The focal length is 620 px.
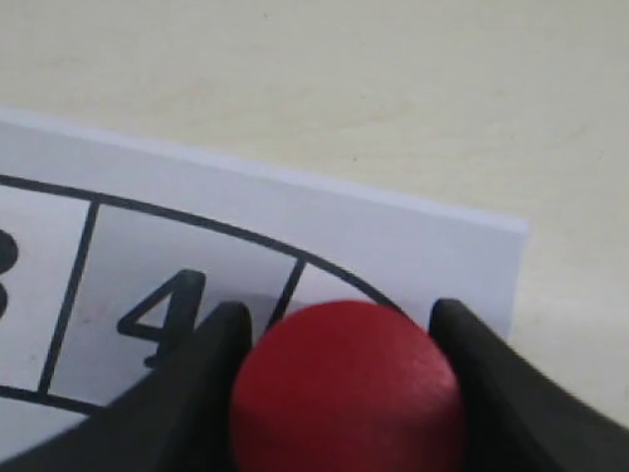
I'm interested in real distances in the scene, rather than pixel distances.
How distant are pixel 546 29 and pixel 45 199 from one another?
0.132 metres

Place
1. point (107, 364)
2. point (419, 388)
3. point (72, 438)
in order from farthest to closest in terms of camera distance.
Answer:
point (107, 364) → point (419, 388) → point (72, 438)

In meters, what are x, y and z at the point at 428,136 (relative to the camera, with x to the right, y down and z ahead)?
(0.028, -0.025, 0.154)

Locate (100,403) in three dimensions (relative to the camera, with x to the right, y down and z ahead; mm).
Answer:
(-48, 37, 142)

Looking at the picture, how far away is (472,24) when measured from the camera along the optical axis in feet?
0.520

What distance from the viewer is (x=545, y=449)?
0.227 feet

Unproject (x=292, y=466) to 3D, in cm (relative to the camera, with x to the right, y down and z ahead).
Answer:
(-0.3, 3.3, 9.2)

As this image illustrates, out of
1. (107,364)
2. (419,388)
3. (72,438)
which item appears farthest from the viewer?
(107,364)

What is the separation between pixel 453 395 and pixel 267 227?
6.8 cm

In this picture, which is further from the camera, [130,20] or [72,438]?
[130,20]

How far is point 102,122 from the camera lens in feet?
0.497

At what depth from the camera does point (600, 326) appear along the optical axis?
14.8 cm

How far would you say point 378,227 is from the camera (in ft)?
0.492

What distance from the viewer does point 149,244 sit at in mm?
148

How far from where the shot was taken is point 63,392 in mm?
143

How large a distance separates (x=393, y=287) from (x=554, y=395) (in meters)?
0.066

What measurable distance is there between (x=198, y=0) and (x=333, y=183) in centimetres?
5.9

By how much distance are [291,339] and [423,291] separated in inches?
2.29

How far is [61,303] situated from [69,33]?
6.7 cm

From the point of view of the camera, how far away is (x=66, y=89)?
0.152m

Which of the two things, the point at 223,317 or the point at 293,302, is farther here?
the point at 293,302

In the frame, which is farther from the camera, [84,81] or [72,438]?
[84,81]

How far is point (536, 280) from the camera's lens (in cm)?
15.0
